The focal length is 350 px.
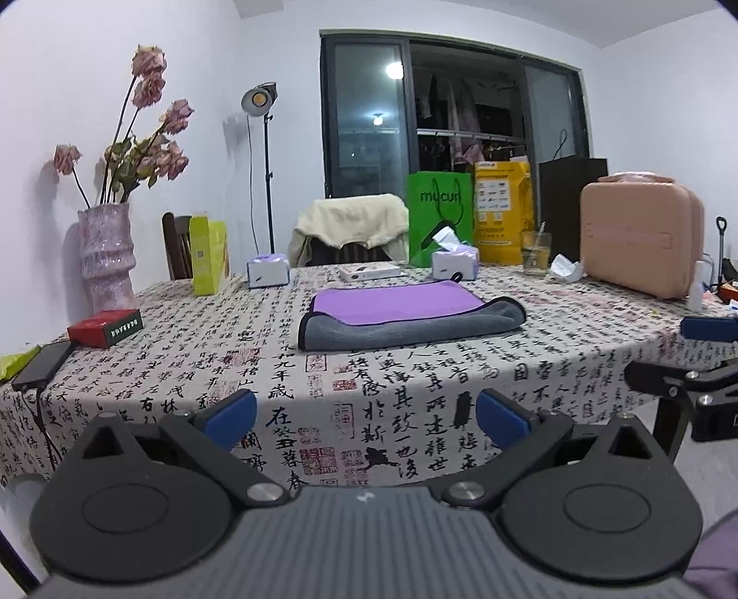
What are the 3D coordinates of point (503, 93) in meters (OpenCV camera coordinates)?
(1.667, -2.606, 3.382)

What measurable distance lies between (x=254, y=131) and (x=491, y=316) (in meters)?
2.004

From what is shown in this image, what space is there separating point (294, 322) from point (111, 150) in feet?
1.624

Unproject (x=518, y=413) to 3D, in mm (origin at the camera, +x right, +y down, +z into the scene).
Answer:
(52, 36, 106)

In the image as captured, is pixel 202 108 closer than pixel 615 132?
Yes

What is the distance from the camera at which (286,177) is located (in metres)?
2.082

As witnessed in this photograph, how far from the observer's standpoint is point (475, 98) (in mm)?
3385

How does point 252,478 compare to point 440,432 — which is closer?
point 252,478

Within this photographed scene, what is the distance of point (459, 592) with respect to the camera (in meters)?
0.035

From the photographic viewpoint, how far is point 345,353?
0.391 m

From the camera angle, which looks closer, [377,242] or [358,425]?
[358,425]

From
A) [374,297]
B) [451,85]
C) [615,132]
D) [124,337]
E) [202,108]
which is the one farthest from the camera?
[451,85]

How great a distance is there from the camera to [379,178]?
240.5cm

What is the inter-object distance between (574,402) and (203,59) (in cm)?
192.6

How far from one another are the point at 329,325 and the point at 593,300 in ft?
1.574

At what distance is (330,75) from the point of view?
2082mm

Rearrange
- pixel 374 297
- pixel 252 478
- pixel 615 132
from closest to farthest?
pixel 252 478 → pixel 374 297 → pixel 615 132

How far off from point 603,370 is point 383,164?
232.5 cm

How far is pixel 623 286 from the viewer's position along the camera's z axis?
0.609m

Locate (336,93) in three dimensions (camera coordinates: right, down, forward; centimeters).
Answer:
(-22.4, -154.7, 215.1)

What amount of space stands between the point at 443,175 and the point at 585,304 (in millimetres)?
561

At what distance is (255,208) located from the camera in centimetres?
197.2

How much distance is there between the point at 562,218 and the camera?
0.846 metres
